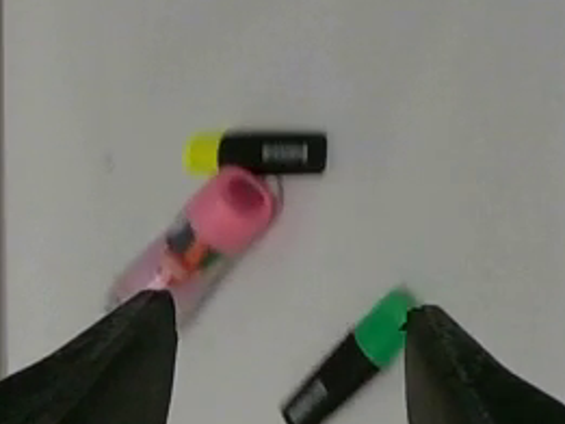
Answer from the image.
Depth to pixel (325,9), please. Tell me briefly. Approximately 49.0 cm.
Give me the range from the camera to pixel (472,375). Tell me briefly. About 10.5 cm.
Along the viewing direction, how far away is pixel (358,33)? Tell me briefly. Depth: 47.3 cm.
Can you tell if pixel (280,55) is closer to the camera than pixel (27,308)? (yes/no) yes
If you stretched a string from pixel (280,55) straight to pixel (472,375), how long would it be? Tell me briefly. approx 42.5 cm
I'm trying to figure out if pixel (208,223) or pixel (165,169) is closer to the camera. Which? Tell me briefly. The nearer one is pixel (208,223).
